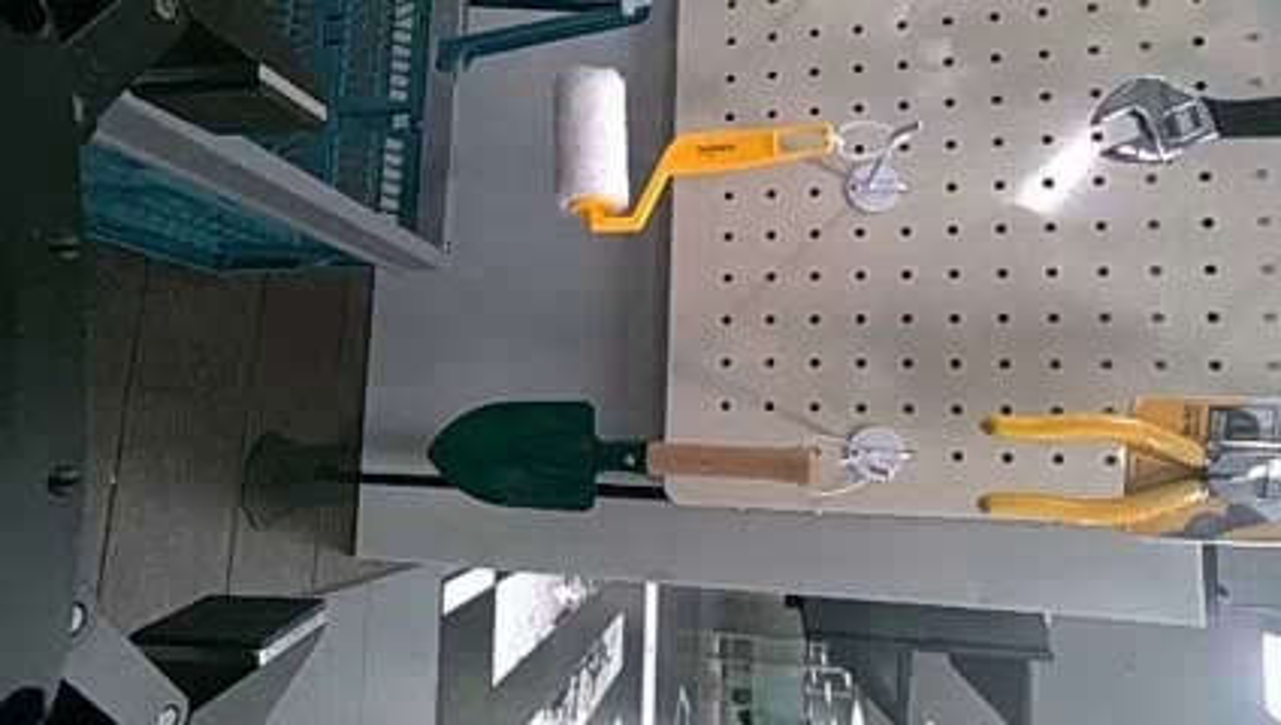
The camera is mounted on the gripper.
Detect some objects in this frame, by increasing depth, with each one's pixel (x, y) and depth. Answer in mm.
- yellow handled pliers: [1246, 472]; 301 mm
- yellow paint roller: [590, 104]; 364 mm
- teal plastic crate: [370, 55]; 385 mm
- white pegboard: [1025, 270]; 409 mm

